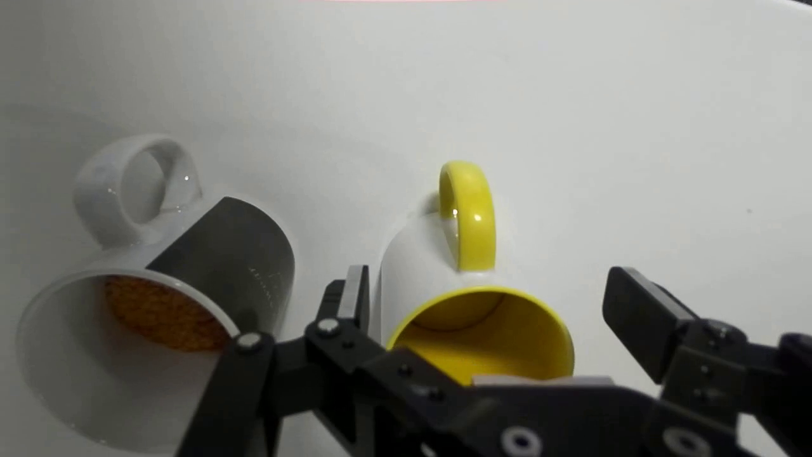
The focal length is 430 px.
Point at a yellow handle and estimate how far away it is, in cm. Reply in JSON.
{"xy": [466, 202], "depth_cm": 17.4}
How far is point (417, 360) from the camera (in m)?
0.094
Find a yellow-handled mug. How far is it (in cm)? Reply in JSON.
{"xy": [480, 329], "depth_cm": 26.3}
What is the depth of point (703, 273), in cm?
28.0
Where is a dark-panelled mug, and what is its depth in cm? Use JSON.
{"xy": [184, 284], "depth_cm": 15.9}
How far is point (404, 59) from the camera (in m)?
0.227
